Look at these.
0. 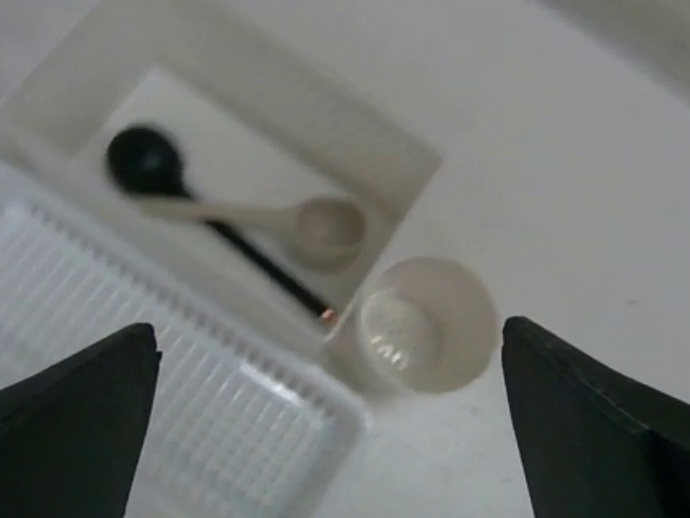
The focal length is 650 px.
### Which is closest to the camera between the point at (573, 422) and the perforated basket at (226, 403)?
the point at (573, 422)

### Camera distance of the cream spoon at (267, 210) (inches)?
16.4 inches

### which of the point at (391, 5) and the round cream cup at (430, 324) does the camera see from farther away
the point at (391, 5)

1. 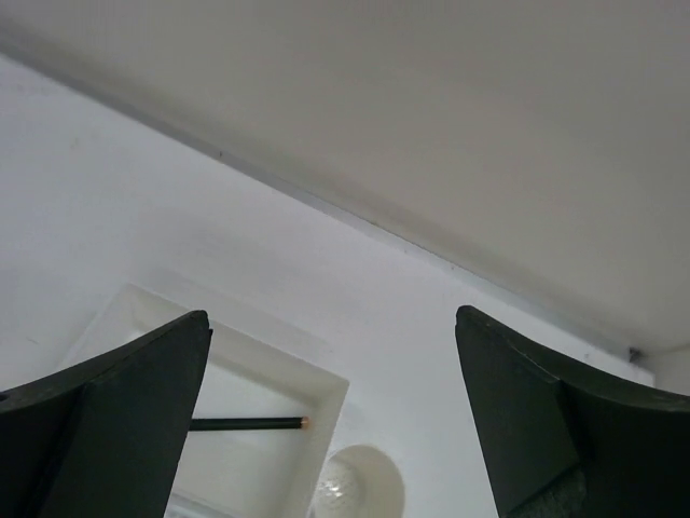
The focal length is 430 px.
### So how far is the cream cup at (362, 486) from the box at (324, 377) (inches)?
5.0 inches

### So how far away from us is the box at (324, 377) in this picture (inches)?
14.3 inches

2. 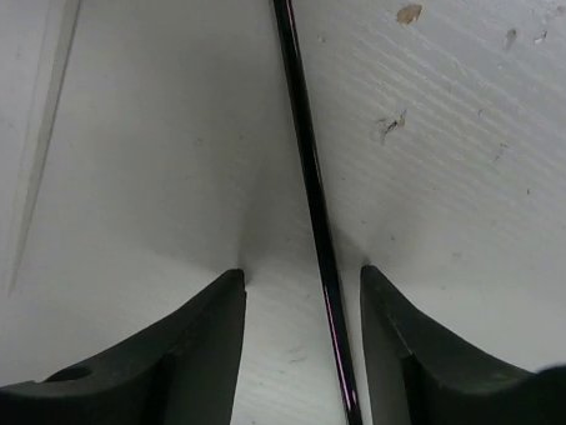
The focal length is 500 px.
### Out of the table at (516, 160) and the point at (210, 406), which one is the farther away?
the table at (516, 160)

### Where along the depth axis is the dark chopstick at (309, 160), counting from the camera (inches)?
5.1 inches

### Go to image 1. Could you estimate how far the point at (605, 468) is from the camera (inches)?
2.5 inches

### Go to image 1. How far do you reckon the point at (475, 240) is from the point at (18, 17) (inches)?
23.7 inches

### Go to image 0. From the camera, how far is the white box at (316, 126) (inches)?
15.4 inches

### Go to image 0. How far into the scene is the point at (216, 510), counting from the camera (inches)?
14.6 inches

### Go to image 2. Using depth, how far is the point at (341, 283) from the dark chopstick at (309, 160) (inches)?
1.6 inches

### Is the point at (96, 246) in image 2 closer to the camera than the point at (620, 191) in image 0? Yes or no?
yes

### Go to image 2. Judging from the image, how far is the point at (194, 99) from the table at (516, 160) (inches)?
3.3 inches

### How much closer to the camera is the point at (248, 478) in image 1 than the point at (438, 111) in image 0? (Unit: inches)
3.2 inches

